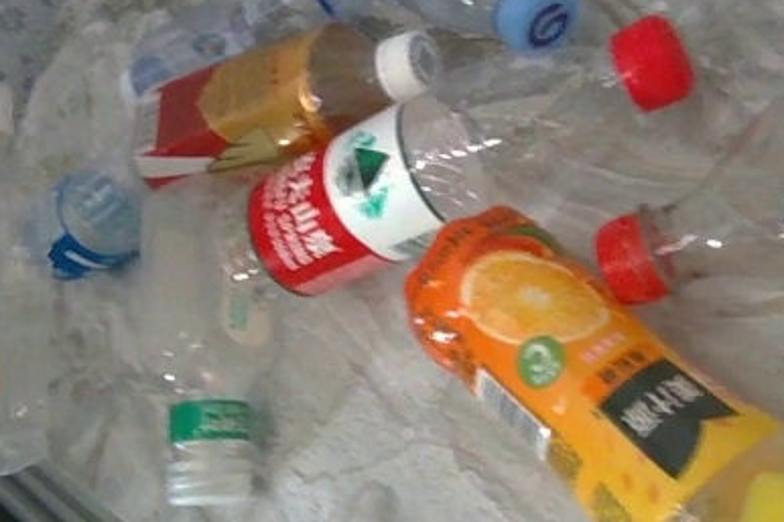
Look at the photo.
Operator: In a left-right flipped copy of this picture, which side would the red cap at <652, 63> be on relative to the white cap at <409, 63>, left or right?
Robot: left
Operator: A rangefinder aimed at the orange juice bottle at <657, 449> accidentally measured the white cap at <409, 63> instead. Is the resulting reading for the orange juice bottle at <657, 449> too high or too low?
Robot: too high
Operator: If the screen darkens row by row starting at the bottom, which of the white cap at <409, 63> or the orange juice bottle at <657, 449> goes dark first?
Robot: the orange juice bottle
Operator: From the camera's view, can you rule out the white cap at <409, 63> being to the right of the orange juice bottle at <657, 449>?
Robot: yes
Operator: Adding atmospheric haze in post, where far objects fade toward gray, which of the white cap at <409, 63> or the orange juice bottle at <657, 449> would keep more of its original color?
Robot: the orange juice bottle
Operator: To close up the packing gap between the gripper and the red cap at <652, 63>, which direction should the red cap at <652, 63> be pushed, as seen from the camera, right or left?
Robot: left
